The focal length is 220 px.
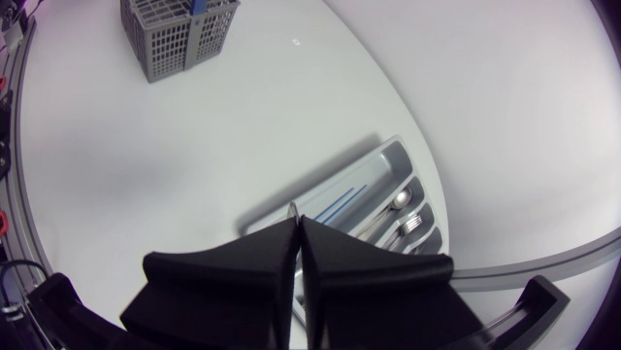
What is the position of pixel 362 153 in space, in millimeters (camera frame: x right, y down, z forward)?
(124, -22, 439)

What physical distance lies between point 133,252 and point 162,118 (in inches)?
7.55

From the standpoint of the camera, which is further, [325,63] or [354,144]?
[325,63]

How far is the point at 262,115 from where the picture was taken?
0.355 metres

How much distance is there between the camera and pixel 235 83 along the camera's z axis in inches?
13.67

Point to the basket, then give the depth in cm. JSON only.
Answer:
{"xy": [179, 29], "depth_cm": 21.9}

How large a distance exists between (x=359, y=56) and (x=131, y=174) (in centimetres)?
60.4

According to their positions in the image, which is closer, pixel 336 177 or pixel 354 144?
pixel 336 177

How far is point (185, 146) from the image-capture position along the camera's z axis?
0.916ft

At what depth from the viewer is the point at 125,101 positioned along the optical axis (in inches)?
9.68

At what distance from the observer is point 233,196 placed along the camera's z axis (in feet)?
0.960

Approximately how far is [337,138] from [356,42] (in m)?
0.380

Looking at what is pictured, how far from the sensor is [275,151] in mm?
345

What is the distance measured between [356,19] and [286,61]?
0.358 meters

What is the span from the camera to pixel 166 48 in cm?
23.3

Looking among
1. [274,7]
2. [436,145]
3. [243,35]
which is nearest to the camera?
[243,35]

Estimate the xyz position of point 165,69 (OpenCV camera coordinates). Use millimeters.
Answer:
(-211, -146, 273)

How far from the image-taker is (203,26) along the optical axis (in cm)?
24.6

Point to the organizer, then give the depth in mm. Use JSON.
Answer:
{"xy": [384, 161], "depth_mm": 465}
